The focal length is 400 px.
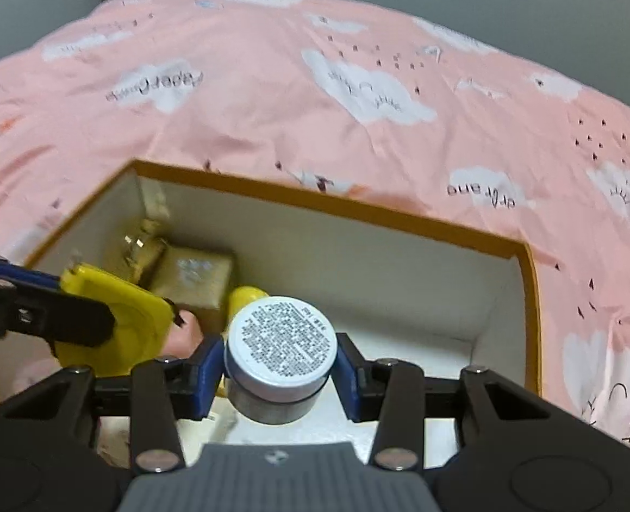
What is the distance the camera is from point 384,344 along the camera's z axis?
12.34 inches

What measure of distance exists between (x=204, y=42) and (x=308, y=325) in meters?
0.59

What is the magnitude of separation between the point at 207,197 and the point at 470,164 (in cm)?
42.5

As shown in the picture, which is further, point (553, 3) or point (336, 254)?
point (553, 3)

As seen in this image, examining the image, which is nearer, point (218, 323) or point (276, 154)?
point (218, 323)

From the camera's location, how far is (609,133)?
0.69 meters

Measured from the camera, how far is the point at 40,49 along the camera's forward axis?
24.95 inches

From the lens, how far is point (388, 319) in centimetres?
32.3

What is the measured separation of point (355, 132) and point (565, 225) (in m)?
0.33

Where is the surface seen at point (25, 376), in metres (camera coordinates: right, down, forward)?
(-0.183, 0.080, 0.204)

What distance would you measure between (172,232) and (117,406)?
0.26m

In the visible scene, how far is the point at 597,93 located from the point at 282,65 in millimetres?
813

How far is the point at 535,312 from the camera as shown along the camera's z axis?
0.665 ft

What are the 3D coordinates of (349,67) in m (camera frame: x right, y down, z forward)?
(0.066, -0.336, 0.673)

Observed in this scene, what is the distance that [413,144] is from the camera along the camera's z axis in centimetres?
56.8

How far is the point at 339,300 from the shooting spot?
32.5 centimetres

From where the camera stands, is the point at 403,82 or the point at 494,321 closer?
the point at 494,321

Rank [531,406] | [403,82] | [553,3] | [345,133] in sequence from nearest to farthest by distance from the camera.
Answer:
1. [531,406]
2. [345,133]
3. [403,82]
4. [553,3]

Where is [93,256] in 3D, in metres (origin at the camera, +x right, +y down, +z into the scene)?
(-0.161, 0.001, 0.266)

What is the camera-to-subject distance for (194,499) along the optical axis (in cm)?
4.6

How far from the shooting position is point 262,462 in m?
0.06

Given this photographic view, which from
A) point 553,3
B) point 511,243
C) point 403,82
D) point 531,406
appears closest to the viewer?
point 531,406

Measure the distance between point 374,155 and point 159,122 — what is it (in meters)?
0.30
